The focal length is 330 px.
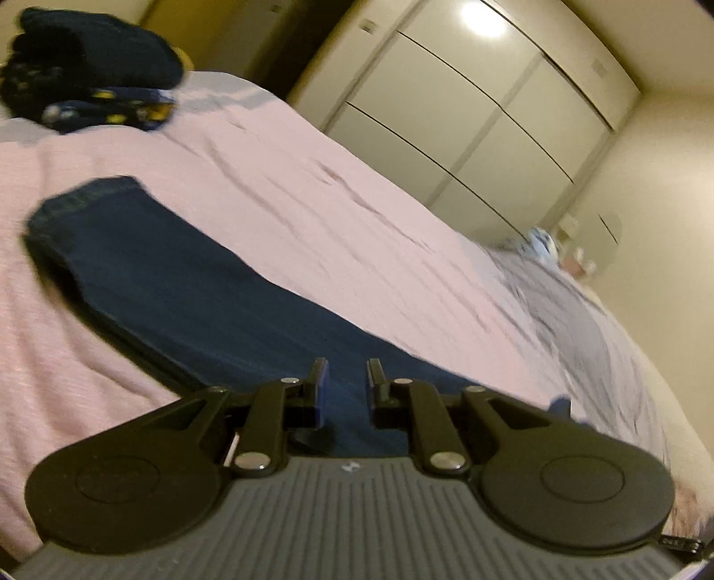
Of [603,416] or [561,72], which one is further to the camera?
[561,72]

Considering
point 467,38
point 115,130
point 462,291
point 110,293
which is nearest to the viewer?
point 110,293

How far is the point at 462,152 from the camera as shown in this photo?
2.024 metres

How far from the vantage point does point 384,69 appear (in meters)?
1.759

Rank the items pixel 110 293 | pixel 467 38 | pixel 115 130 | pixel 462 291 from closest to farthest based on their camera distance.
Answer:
pixel 110 293 < pixel 115 130 < pixel 462 291 < pixel 467 38

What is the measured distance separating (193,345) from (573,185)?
279.1 cm

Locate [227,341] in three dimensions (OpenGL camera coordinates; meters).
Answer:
(-0.076, -0.029, -0.195)

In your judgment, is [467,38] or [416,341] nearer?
[416,341]

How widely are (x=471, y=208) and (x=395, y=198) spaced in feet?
4.684

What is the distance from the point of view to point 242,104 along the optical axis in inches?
31.41

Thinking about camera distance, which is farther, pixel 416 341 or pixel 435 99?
pixel 435 99

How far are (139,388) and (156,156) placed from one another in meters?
0.359

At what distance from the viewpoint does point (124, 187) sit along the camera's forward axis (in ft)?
0.699

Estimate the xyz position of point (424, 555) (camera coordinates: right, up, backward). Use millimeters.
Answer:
(11, -39, -38)

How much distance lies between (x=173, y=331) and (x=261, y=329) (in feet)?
0.208

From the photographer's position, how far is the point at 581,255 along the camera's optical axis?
1.771 metres

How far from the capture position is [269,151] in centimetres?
65.1

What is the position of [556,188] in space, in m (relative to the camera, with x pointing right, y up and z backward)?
(1.555, 0.806, -2.118)

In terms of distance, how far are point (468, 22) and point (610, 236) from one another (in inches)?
66.05

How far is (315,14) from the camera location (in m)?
2.163

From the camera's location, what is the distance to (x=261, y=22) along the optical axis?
2169 millimetres

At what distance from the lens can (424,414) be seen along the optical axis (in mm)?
82

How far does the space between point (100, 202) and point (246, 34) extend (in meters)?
3.109
